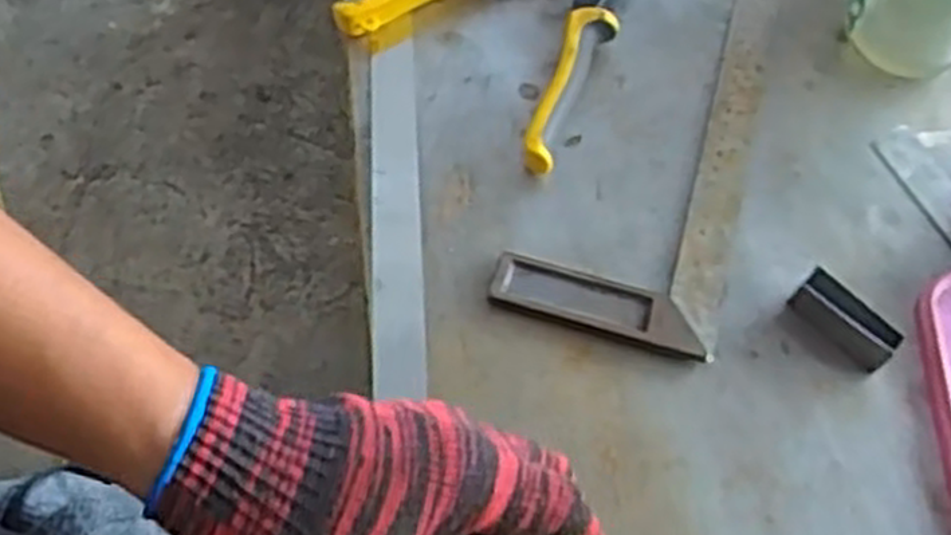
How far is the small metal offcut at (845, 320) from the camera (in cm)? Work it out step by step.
Opposite edges: (800, 284), (890, 360)
Real span ≈ 5.8 cm
Apparent span = √((890 − 800)² + (360 − 284)²) = 118 px
Focal length ≈ 1030 px
Distance = focal length × real span ÷ apparent span = 1030 × 5.8 ÷ 118 = 50.6 cm
